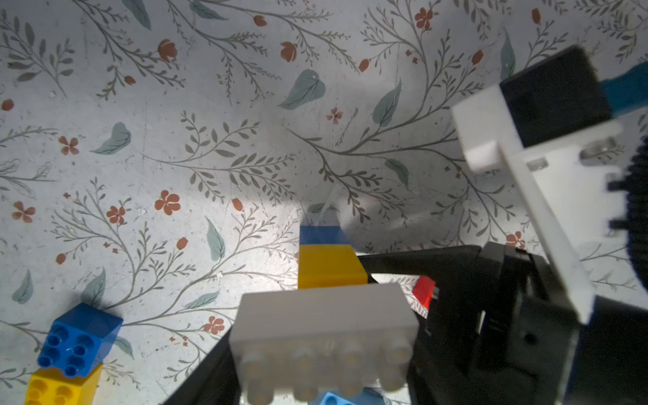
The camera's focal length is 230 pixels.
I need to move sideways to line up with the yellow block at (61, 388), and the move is 0.18 metres left.
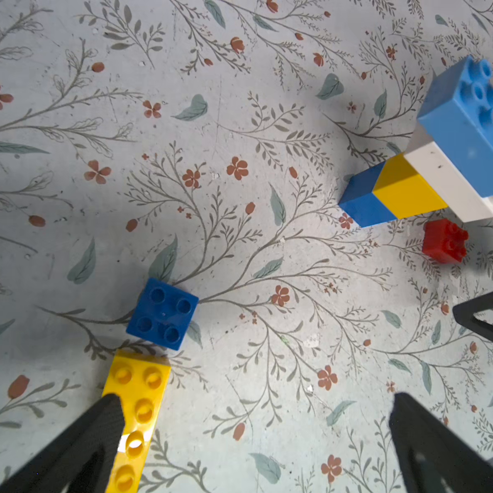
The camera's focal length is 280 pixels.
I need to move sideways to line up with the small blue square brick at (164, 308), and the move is 0.05 metres left.
